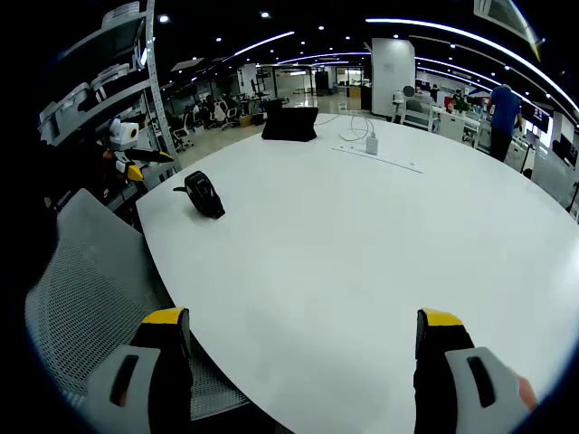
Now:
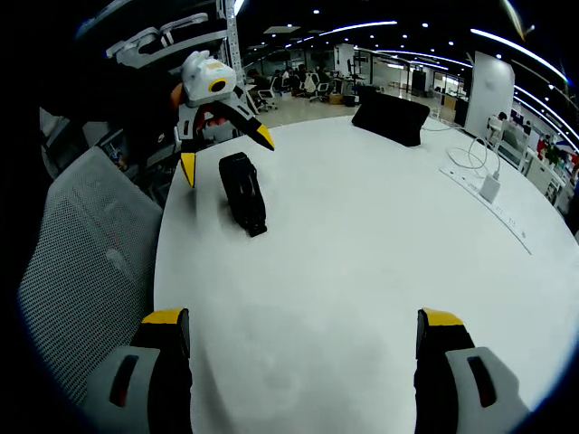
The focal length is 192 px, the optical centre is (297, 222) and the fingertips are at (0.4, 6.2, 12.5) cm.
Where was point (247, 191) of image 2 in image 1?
[208, 190]
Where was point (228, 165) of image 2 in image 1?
[191, 180]
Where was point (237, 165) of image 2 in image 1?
[198, 178]
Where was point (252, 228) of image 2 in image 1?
[216, 213]
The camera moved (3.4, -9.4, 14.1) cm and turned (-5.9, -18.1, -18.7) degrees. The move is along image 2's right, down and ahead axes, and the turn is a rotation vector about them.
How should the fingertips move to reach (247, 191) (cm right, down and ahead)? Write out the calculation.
Match in image 1: (208, 190)
Lens distortion: too large to triangulate
Depth ~ 22.6 cm
Right of the camera ~ -6.0 cm
Down from the camera ~ -3.8 cm
From the fingertips = (right, down, depth) - fingertips = (-6.0, -3.8, 22.6) - (0.4, 6.2, 12.5) = (-6.4, -10.0, 10.1) cm
Between the fingers? no
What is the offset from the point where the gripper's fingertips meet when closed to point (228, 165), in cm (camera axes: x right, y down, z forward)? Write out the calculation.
Match in image 1: (191, 180)
Lens distortion: too large to triangulate
Depth ~ 22.0 cm
Right of the camera ~ -8.5 cm
Down from the camera ~ -7.0 cm
From the fingertips = (right, down, depth) - fingertips = (-8.5, -7.0, 22.0) - (0.4, 6.2, 12.5) = (-8.9, -13.2, 9.5) cm
Between the fingers? no
